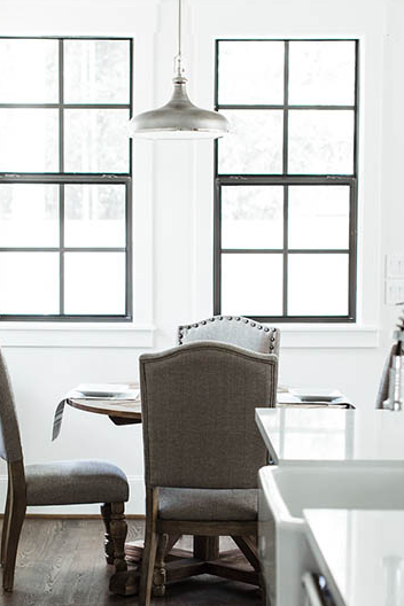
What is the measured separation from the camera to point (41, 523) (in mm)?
5708

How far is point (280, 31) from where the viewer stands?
572 centimetres

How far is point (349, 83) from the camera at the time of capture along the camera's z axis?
229 inches

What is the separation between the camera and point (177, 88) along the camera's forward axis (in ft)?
14.7

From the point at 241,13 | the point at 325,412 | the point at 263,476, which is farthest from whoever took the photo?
the point at 241,13

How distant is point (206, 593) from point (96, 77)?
9.00 feet

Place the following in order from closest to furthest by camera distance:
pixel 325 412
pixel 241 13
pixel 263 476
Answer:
pixel 263 476 → pixel 325 412 → pixel 241 13

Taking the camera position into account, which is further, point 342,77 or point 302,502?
point 342,77

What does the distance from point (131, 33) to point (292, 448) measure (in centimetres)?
352

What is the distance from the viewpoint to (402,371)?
104 inches

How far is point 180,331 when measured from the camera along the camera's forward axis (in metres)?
5.51

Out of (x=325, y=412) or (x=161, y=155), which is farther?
(x=161, y=155)

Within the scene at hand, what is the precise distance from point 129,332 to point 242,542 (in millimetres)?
1702

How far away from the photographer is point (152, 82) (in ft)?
18.9

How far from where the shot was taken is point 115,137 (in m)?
5.84

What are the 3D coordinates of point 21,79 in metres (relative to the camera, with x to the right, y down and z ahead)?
(-0.93, -1.15, 5.82)

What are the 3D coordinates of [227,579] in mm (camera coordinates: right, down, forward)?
(105, 1125, 4544)

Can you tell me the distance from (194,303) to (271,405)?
199 centimetres

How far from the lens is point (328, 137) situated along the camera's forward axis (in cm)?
585

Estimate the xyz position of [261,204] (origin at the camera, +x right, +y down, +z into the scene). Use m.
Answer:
(0.31, -0.51, 5.88)

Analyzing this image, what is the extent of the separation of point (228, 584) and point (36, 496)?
872 mm

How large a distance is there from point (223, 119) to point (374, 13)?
1714 millimetres

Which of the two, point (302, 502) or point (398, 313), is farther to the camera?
point (398, 313)
